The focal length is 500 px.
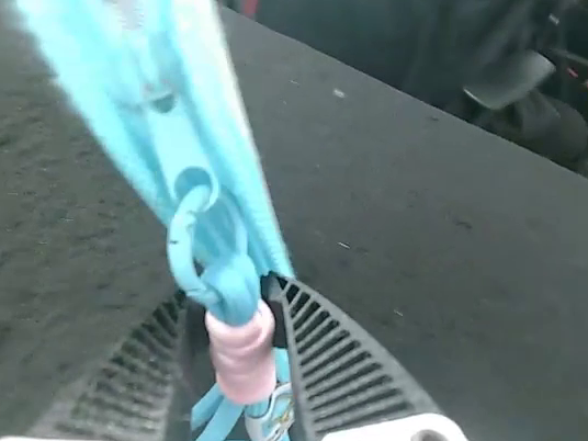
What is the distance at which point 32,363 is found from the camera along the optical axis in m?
0.224

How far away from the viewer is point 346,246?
0.310 meters

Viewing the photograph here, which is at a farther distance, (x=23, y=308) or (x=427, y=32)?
(x=427, y=32)

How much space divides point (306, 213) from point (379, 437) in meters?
0.247

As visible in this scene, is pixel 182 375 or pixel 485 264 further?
pixel 485 264

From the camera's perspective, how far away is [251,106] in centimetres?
39.7

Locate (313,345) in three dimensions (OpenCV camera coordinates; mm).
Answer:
(4, 26, 104)

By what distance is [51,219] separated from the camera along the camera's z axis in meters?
0.282

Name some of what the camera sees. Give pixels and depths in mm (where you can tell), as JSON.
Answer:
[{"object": "chair", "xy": [521, 76], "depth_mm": 742}, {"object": "blue zip cord", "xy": [216, 273]}]

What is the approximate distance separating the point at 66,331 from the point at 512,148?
36.2 cm

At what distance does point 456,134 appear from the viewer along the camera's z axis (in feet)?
1.380

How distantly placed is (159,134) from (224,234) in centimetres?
2.8

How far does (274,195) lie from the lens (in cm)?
33.0

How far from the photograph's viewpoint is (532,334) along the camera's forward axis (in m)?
0.291

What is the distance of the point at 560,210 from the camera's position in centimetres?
37.4

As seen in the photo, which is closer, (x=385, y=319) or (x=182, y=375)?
(x=182, y=375)

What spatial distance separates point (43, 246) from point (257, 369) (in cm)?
19.6

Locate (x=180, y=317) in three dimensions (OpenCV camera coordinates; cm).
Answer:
(-2.5, 2.2, 11.0)
